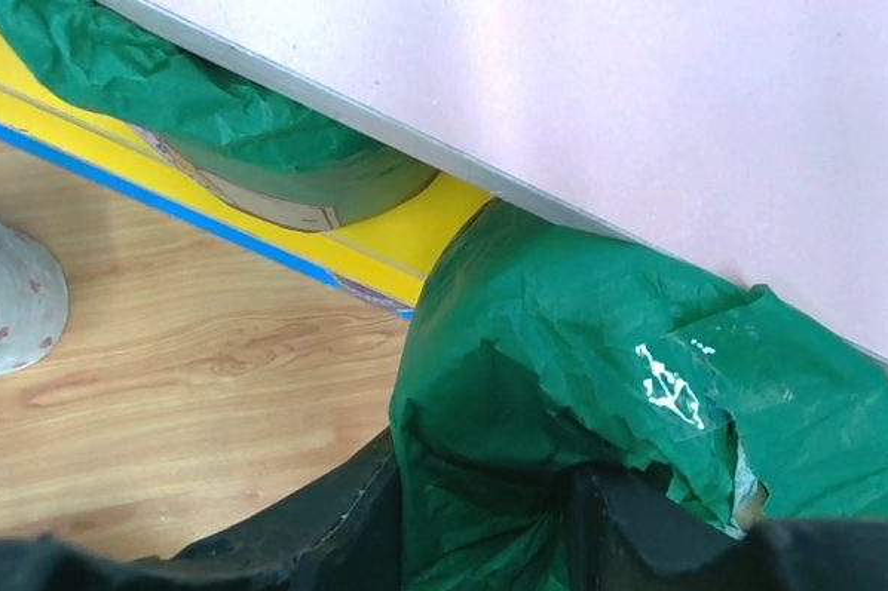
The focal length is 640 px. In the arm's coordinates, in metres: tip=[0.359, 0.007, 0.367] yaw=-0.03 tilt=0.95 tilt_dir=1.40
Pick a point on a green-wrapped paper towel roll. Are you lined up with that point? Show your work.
Green-wrapped paper towel roll: at (593, 355)
Going straight down, the gripper lands at: (493, 429)
Gap right in the picture ~ 0.010 m
Gap up in the picture ~ 0.015 m
Picture right, in the arm's axes = (cos(yaw), sin(yaw)) = (cos(-0.03), sin(-0.03)) = (1.000, -0.030)
Picture up, in the arm's axes = (-sin(yaw), cos(yaw)) = (0.030, 1.000)
Move = gap right * picture right + gap up * picture up = 0.010 * (1.000, -0.030) + 0.015 * (0.030, 1.000) = (0.010, 0.015) m
New position = tip + move = (0.359, 0.007) + (0.010, 0.015) = (0.369, 0.022) m
Length of the move = sqrt(0.010**2 + 0.015**2) = 0.018 m
Lined up (within 0.02 m)? 0.018 < 0.02, so yes
